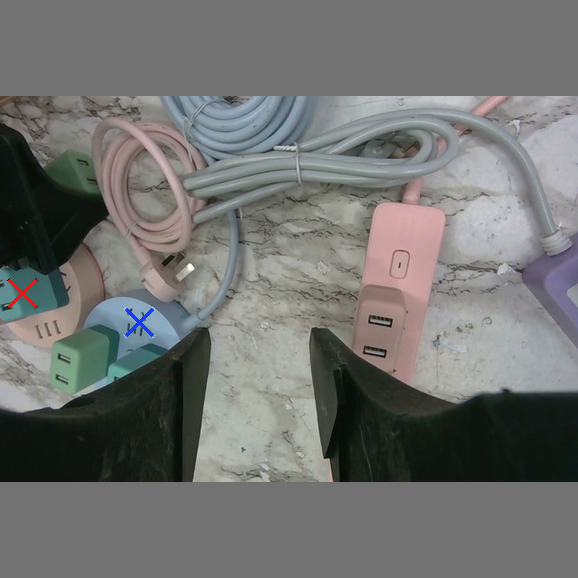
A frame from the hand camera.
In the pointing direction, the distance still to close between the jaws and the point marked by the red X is 89 mm.
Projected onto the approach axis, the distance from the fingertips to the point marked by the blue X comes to 85 mm.
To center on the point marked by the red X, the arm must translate left.
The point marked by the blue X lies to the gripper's left.
